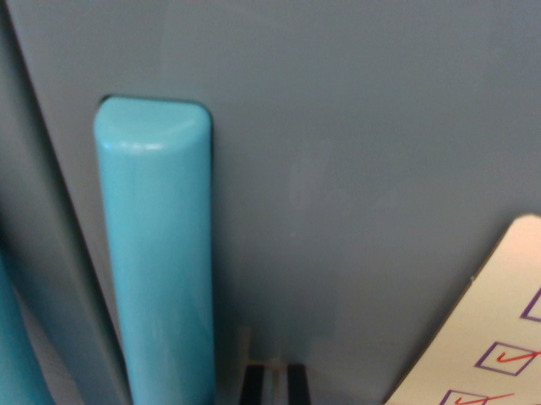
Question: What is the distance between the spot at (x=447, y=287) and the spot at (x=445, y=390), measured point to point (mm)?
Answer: Approx. 43 mm

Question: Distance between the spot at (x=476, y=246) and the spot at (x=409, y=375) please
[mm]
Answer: Approx. 49 mm

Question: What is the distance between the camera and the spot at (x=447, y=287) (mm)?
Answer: Approx. 121 mm

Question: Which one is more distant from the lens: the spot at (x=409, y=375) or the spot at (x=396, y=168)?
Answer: The spot at (x=409, y=375)

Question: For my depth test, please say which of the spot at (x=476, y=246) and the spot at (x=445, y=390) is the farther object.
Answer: The spot at (x=445, y=390)

